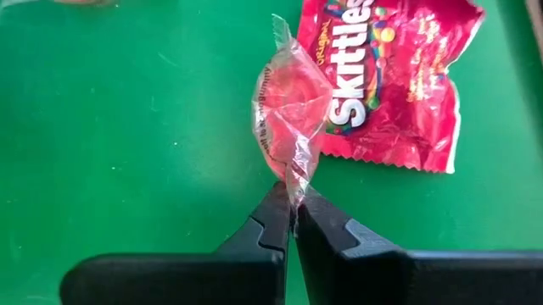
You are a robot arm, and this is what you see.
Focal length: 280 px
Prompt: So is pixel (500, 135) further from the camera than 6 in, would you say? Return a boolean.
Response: false

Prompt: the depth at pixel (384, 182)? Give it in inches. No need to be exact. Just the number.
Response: 4

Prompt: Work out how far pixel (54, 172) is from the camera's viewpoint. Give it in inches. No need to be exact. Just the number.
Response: 5

